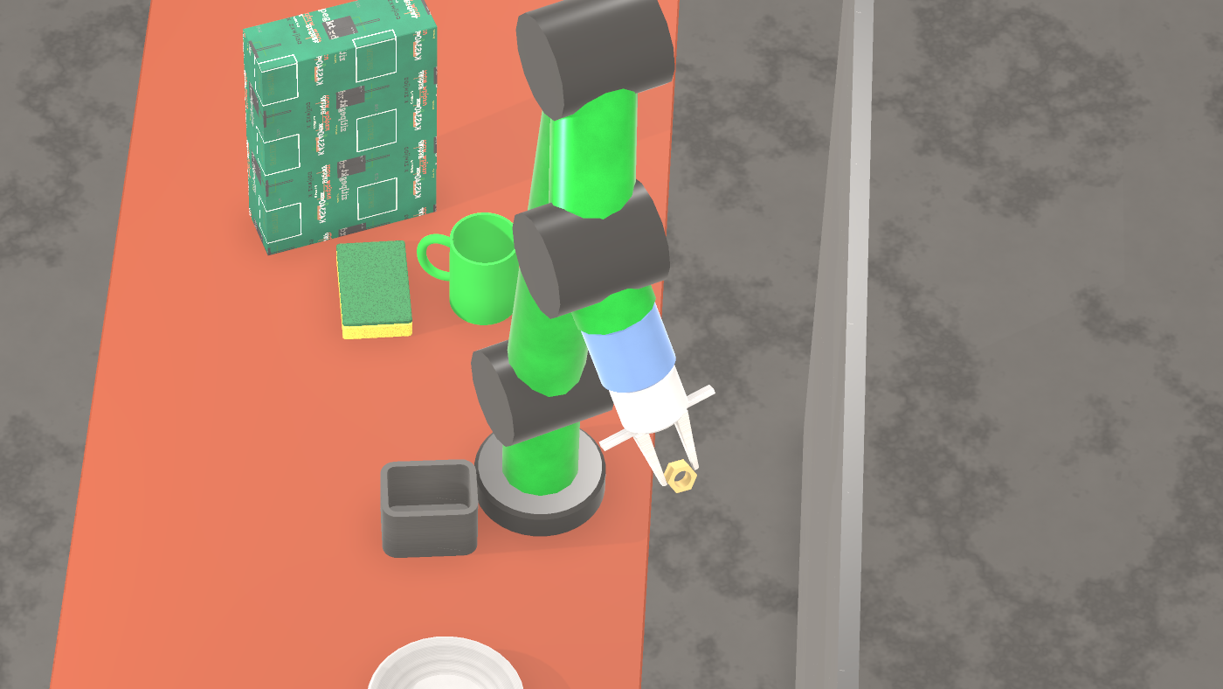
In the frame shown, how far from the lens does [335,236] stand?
5431 mm

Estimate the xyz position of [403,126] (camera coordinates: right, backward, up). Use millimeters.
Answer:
(-215, -5339, 225)

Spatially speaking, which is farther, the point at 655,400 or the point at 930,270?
the point at 930,270

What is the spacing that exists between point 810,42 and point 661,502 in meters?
0.798

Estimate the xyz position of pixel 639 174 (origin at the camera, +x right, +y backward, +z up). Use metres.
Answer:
(0.030, -5.504, 0.181)

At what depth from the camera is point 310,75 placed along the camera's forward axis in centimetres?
522.9

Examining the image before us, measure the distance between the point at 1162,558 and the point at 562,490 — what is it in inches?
50.43

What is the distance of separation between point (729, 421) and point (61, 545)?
2.735 feet

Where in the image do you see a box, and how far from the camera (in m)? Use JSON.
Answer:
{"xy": [341, 121], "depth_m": 5.298}

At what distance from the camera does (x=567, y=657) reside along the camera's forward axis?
5.089 m

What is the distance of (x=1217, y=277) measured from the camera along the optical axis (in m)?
6.529

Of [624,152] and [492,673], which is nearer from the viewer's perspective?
[624,152]

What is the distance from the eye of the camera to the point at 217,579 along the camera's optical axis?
5139 mm

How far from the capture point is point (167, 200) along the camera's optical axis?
5.460m

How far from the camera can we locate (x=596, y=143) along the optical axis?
181.10 inches

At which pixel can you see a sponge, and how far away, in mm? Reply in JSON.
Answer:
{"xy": [374, 289], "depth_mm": 5353}

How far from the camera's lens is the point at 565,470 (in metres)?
5.160

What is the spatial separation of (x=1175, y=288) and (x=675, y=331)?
63.8 centimetres

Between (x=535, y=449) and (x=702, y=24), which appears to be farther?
(x=702, y=24)
